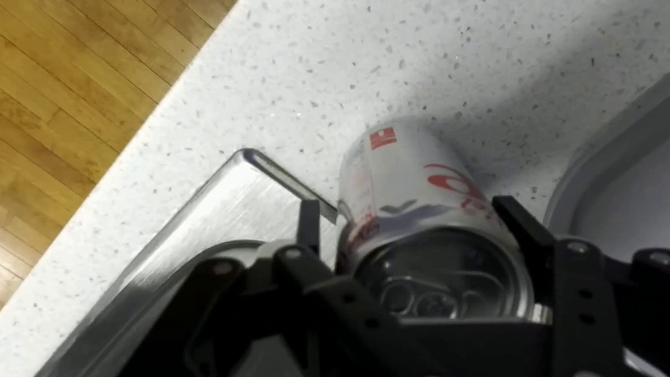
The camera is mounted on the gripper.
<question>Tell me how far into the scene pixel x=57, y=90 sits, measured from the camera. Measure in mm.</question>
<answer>Approximately 1068 millimeters.</answer>
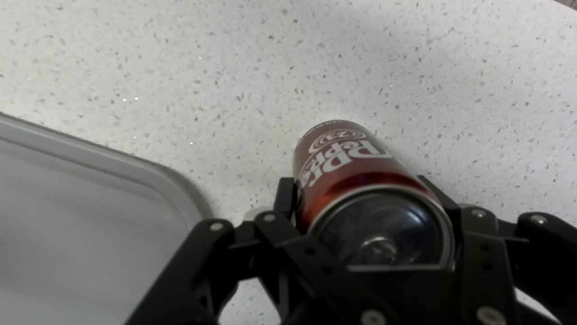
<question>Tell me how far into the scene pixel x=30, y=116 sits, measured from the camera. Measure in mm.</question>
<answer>Approximately 201 millimeters.</answer>
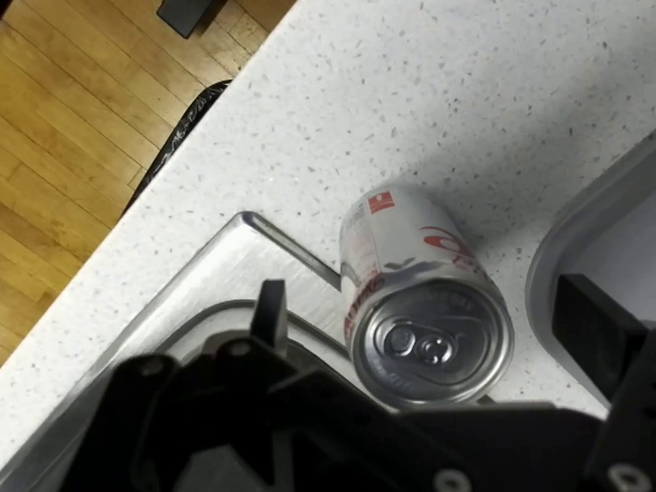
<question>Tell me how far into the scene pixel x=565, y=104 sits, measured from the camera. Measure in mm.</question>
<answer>Approximately 237 millimeters.</answer>
